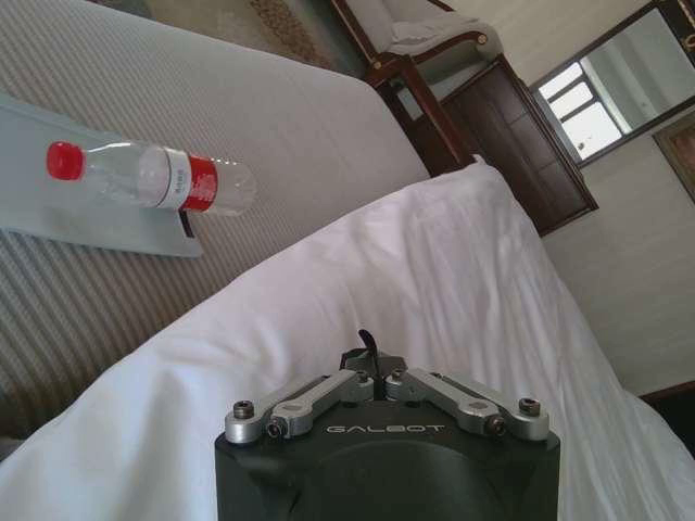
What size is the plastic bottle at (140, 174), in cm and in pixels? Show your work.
Actual span ≈ 20.9 cm
Opposite edges: (47, 155), (254, 197)
Span in pixels = sqrt((254 - 47)^2 + (197 - 155)^2) = 211 px
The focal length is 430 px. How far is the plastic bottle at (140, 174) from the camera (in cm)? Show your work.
Depth = focal length * actual span / span in pixels = 430 * 20.9 / 211 = 42.6 cm
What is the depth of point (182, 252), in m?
0.443
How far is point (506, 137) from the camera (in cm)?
281.4
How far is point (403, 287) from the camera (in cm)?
41.8
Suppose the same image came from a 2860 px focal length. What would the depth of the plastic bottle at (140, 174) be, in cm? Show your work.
Depth = focal length * actual span / span in pixels = 2860 * 20.9 / 211 = 283.3 cm
